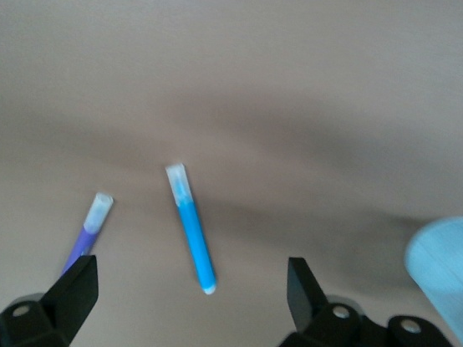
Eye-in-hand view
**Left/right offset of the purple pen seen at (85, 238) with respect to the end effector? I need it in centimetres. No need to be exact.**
It comes to 11 centimetres to the left.

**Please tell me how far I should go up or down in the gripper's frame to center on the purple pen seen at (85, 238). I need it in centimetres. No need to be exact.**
For the arm to point straight at the purple pen seen at (85, 238), its up/down shift in the gripper's own frame is 4 centimetres down.

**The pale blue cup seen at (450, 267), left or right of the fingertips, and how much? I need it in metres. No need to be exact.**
Estimate: 0.19 metres to the right.

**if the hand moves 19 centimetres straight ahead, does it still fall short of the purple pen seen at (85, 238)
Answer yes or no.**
no

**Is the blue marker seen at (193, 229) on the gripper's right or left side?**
It's left for the blue marker seen at (193, 229).

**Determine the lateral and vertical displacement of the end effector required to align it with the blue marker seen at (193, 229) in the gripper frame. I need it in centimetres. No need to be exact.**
It's 1 centimetre to the left and 3 centimetres down in the gripper's frame.

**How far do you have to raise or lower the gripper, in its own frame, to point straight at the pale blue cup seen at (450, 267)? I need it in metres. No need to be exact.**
You'd move 0.04 metres down.

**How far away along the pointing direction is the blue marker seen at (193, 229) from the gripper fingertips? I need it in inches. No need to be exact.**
I'd say 5 inches.

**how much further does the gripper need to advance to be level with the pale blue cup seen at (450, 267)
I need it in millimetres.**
The pale blue cup seen at (450, 267): 80 millimetres.

